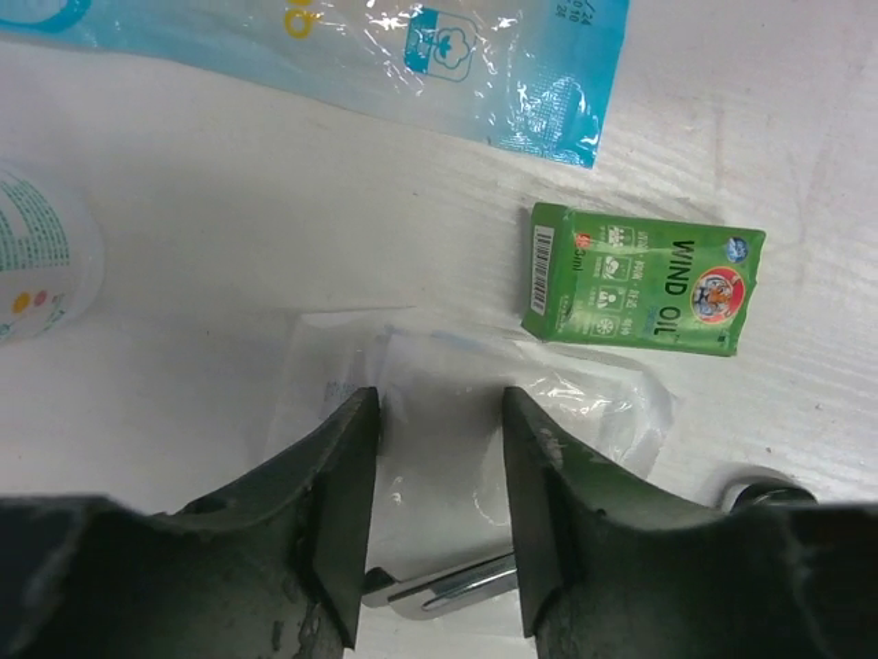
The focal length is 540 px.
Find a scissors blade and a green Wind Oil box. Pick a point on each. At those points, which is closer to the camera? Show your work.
Scissors blade: at (458, 584), depth ≈ 16.4 cm
Green Wind Oil box: at (642, 279), depth ≈ 13.4 cm
Compare the depths: 13.4 < 16.4
Closer to the camera: green Wind Oil box
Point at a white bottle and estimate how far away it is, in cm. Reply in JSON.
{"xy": [34, 261], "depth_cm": 11.2}
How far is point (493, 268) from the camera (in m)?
0.149
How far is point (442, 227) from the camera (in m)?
0.146
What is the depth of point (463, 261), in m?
0.148
